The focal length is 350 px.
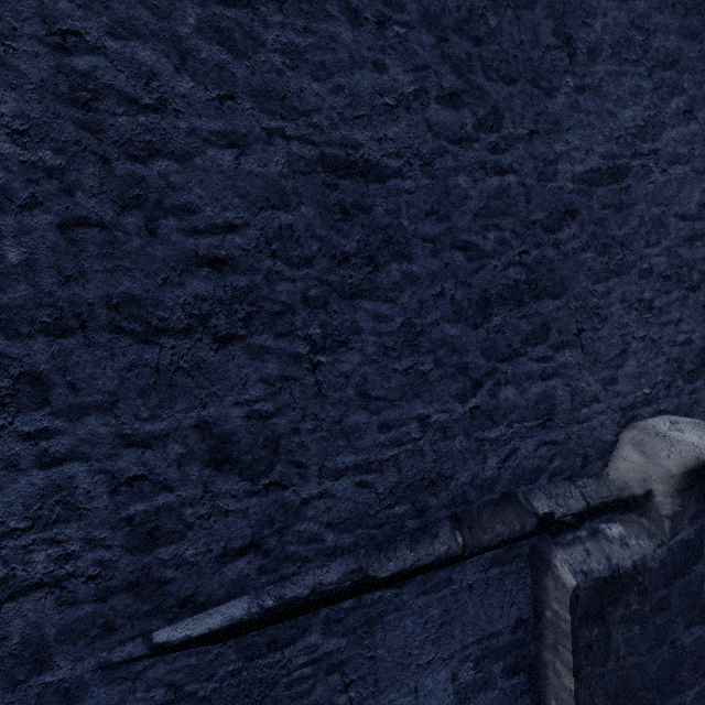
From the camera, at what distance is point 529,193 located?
2.29 metres

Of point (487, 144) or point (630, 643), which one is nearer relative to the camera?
point (487, 144)

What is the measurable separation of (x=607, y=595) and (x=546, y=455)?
927 mm

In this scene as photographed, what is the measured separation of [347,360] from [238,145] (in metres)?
1.19

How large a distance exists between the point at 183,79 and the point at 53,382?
57.6 inches

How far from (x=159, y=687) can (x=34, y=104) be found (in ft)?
8.75

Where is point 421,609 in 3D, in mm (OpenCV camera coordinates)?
(433, 1619, 2219)

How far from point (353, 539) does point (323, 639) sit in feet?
1.89

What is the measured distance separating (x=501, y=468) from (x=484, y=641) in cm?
125

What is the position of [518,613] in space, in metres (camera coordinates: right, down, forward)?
(1.17, 1.84, 2.50)

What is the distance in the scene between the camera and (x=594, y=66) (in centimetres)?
235

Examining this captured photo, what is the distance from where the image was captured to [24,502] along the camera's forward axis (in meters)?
1.48

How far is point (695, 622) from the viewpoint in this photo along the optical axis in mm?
2576

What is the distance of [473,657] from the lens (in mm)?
2449

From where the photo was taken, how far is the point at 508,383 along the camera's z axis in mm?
2344

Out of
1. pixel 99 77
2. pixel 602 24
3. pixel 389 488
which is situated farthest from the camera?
pixel 602 24

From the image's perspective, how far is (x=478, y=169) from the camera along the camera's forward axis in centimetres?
218

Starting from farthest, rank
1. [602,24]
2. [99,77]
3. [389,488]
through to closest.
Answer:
[602,24] > [389,488] > [99,77]

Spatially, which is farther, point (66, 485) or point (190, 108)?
point (190, 108)

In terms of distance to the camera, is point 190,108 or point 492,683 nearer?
point 190,108

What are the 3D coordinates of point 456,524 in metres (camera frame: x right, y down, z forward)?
(0.65, 1.08, 2.21)

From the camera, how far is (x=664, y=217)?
2.56 metres

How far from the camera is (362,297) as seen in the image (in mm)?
1959
